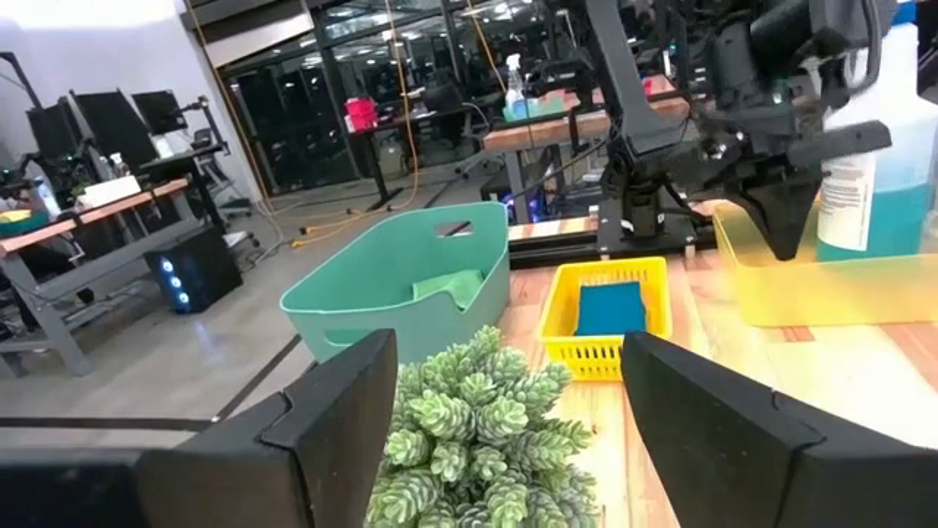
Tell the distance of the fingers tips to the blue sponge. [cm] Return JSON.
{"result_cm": 41.1}
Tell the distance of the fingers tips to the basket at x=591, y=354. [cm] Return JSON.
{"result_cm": 32.2}
